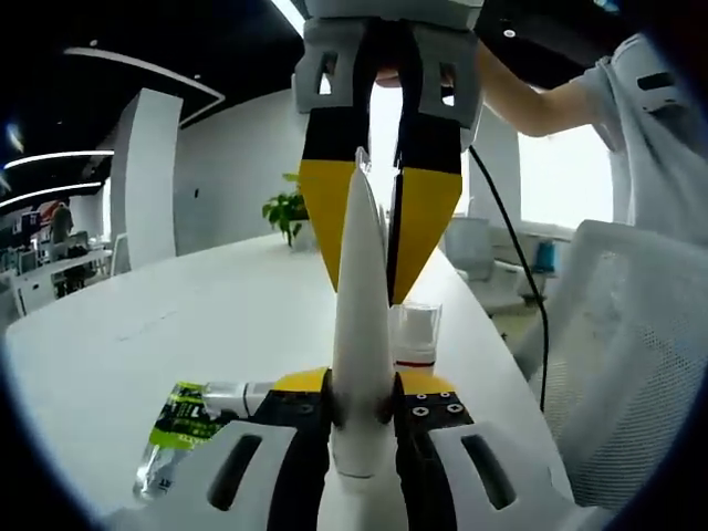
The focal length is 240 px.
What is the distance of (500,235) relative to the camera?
2135mm

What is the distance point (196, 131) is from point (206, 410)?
3936 mm

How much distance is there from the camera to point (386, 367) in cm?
8.2

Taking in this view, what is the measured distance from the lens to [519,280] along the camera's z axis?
146.5 centimetres

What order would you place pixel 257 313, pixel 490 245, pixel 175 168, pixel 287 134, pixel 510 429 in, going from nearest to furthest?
pixel 510 429, pixel 257 313, pixel 490 245, pixel 287 134, pixel 175 168

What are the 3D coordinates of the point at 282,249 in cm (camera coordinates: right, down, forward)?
(-35.2, -7.3, 104.5)

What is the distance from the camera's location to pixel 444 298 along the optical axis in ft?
1.524

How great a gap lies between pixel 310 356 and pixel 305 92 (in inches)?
10.64

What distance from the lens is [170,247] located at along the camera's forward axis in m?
2.231

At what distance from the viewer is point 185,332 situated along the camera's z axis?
28.8 centimetres

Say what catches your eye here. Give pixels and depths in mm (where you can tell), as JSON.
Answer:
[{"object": "green-and-black sachets", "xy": [183, 426]}, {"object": "white tube", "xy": [363, 332], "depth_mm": 78}, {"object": "white table", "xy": [166, 320], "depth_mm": 313}, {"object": "clear-capped bottle", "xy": [416, 332]}]

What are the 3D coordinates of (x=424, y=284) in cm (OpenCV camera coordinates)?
(15.8, 4.7, 55.0)

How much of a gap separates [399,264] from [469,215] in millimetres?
2510

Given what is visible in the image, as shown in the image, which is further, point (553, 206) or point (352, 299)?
point (553, 206)

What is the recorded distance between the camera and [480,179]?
2.138m

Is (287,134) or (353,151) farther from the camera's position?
(287,134)

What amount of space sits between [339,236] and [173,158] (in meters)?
3.279

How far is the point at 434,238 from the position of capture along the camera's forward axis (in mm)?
72
